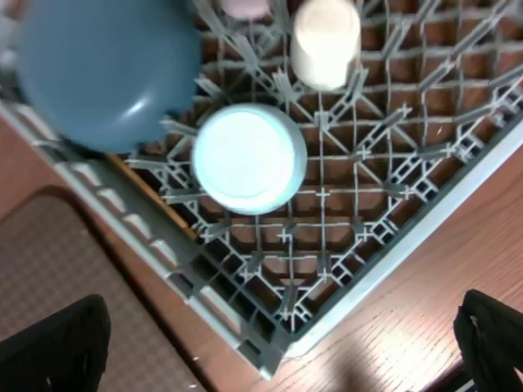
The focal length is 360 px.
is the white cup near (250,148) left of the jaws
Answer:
yes
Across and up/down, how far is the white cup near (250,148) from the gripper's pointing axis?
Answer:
2.7 centimetres left, 2.8 centimetres down
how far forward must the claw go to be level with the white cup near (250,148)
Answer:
24.8 centimetres
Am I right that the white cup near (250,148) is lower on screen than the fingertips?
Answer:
no
